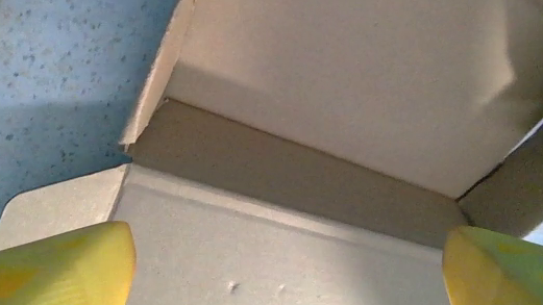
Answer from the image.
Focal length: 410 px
**Question:** Do I correct left or right to get aligned with the box at (369, 46)?
**Answer:** right

**Question:** After a 10 cm push forward along its pointing axis, is the end effector still shy of the box at (369, 46)?
**Answer:** Yes

